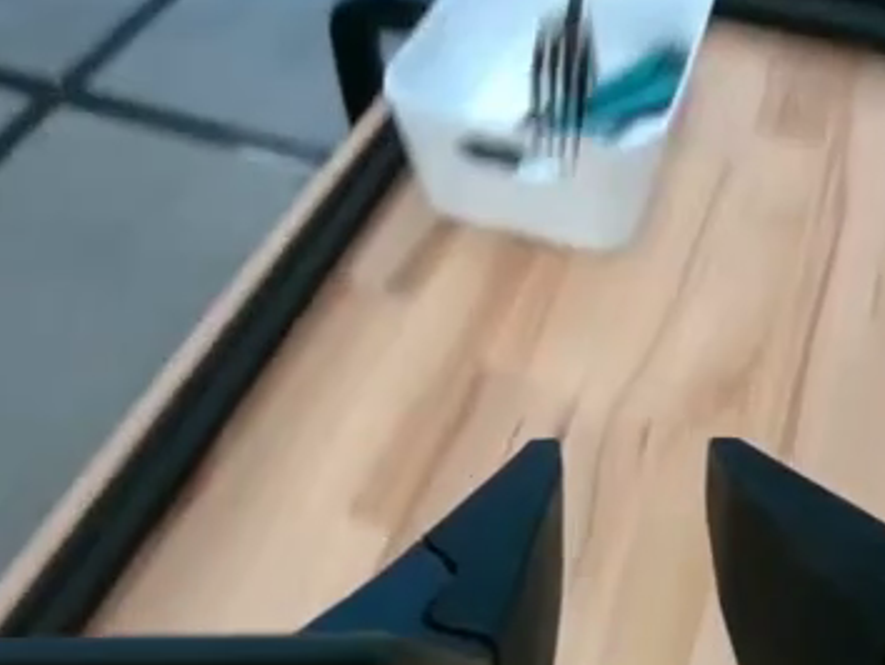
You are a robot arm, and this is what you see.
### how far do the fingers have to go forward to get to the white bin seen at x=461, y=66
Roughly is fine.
40 cm more.

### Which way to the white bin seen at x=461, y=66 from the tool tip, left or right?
For the white bin seen at x=461, y=66, it's left.

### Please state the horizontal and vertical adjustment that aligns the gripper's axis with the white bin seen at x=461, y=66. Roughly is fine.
Move 7 cm to the left and 4 cm up.

